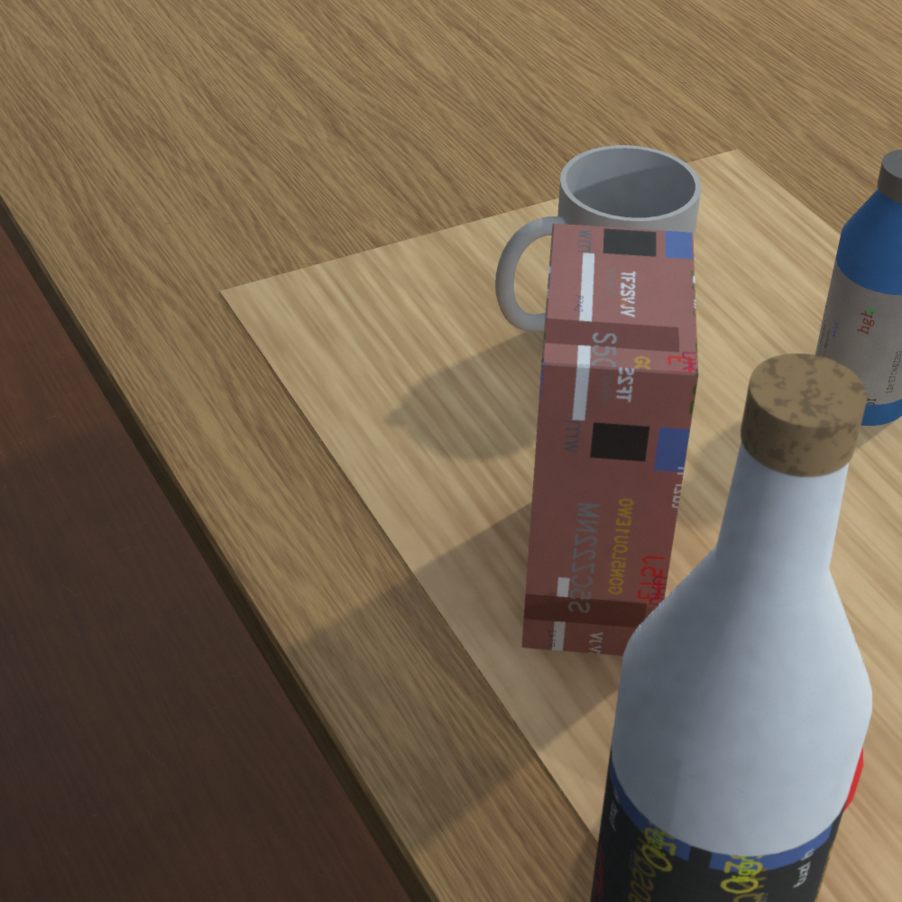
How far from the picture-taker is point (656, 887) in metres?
0.514

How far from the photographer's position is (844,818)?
2.235 ft

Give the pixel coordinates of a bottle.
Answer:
(747, 675)

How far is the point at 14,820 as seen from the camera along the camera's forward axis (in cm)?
162.9

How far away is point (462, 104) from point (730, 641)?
73.5cm

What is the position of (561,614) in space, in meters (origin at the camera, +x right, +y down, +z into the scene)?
(0.050, 0.074, 0.731)

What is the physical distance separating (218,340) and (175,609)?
976 millimetres

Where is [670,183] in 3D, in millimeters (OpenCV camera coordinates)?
(119, -145, 879)

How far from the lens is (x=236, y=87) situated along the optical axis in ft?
3.727

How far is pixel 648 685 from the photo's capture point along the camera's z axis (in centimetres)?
47.8

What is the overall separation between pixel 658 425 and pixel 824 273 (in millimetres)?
367

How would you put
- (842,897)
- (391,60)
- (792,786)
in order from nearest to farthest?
(792,786)
(842,897)
(391,60)

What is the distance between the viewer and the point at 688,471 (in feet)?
2.763

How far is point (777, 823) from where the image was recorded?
0.479 meters

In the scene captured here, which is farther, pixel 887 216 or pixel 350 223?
pixel 350 223

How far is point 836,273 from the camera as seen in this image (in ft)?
2.740

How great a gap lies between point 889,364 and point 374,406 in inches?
10.73

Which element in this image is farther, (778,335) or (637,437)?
(778,335)
